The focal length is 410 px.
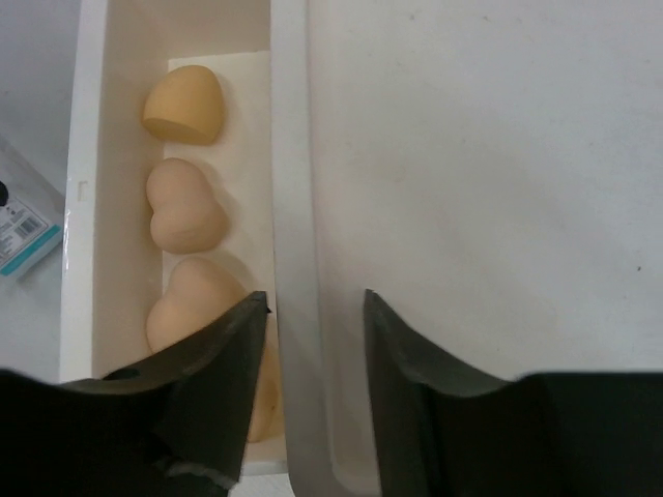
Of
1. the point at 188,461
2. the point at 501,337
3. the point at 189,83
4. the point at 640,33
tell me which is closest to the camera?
the point at 188,461

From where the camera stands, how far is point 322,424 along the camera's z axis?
13.3 centimetres

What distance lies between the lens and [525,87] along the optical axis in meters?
0.169

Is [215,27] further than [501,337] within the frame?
Yes

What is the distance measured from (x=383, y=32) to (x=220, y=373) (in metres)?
0.158

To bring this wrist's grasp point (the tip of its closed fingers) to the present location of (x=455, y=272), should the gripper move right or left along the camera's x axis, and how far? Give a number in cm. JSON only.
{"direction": "right", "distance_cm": 5.3}

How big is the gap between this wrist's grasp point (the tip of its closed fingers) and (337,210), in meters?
0.036

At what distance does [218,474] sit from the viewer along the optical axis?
83 mm

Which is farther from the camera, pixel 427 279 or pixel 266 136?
pixel 266 136

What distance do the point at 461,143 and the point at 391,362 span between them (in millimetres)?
112

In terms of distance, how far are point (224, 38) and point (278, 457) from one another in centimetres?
23.2

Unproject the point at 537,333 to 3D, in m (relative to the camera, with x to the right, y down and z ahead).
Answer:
(0.077, 0.030, 0.150)

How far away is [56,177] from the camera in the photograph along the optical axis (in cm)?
41.6

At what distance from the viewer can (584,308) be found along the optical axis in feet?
0.498

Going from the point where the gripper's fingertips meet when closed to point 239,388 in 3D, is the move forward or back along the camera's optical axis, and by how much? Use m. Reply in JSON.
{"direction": "back", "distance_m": 0.050}

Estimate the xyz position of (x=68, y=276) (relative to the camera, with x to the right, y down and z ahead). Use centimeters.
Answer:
(-11.2, 0.9, 17.1)

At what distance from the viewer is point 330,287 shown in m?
0.152

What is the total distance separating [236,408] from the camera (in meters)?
0.098

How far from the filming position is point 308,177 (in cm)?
15.3

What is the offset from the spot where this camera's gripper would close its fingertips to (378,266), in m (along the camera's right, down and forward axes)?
(0.024, -0.012, 0.004)

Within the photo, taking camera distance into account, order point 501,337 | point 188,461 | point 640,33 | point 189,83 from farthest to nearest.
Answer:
1. point 189,83
2. point 640,33
3. point 501,337
4. point 188,461

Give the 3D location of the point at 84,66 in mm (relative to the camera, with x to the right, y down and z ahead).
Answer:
(-117, -89, 189)

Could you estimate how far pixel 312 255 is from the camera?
147 millimetres

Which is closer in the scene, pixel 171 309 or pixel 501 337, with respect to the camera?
pixel 501 337

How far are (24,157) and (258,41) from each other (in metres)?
0.326

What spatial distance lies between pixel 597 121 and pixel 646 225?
4.7cm

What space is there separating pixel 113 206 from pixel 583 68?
0.218 metres
